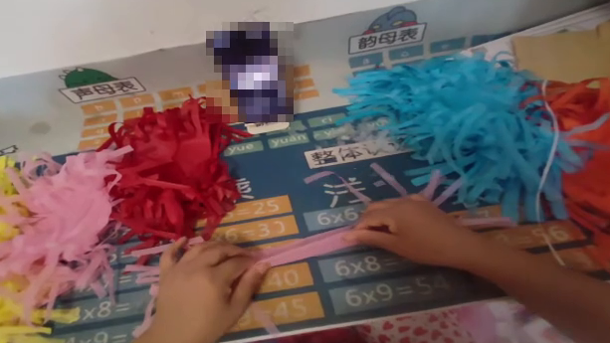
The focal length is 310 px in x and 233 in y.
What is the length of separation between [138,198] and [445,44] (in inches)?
23.05

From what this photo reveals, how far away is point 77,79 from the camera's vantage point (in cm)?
47.1

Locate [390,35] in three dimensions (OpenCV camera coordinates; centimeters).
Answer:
(13.9, -29.7, 52.6)

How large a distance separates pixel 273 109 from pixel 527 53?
1.327ft

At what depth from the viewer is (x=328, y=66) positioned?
546 millimetres

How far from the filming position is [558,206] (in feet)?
1.237

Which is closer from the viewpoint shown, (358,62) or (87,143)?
(87,143)

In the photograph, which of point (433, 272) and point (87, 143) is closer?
point (433, 272)

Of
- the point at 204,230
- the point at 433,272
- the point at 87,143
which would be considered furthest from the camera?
the point at 87,143

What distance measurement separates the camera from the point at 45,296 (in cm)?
33.7

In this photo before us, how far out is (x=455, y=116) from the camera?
0.407 meters

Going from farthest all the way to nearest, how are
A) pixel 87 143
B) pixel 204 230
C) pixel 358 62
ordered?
pixel 358 62
pixel 87 143
pixel 204 230

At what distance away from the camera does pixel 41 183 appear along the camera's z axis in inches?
15.93

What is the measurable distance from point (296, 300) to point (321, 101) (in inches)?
15.03

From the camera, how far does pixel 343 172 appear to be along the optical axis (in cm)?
42.6

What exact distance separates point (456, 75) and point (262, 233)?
0.385 m

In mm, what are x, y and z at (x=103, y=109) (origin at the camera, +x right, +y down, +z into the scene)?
(-365, -148, 536)

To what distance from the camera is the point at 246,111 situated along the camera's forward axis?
0.444 meters

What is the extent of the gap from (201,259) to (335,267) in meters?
0.146

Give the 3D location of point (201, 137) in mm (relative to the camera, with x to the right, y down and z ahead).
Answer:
(-157, -67, 460)

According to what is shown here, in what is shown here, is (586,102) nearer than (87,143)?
Yes

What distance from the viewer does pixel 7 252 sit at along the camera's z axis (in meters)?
0.337

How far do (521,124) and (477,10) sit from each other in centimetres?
28.1
